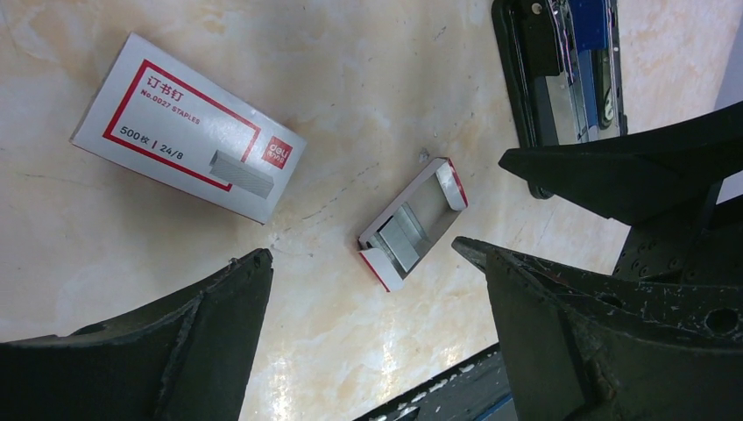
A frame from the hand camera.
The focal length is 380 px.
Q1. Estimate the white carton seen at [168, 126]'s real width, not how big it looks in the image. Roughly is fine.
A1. 37 millimetres

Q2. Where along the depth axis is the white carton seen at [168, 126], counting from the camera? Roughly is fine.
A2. 122 millimetres

